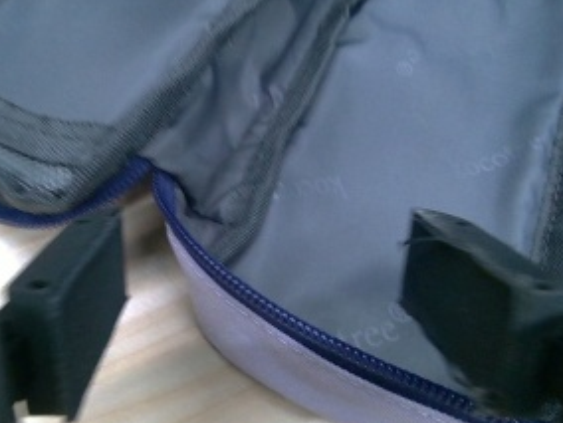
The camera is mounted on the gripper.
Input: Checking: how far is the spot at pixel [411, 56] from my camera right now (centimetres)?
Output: The spot at pixel [411, 56] sits about 16.8 cm away.
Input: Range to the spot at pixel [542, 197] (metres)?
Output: It's roughly 0.159 m from the lens.
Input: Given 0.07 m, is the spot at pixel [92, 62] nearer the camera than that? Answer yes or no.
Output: no
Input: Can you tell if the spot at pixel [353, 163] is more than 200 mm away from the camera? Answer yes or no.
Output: no
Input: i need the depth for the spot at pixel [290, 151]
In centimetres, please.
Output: Maybe 14.5 cm.
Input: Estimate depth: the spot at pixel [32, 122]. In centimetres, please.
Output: That's 10.5 cm.
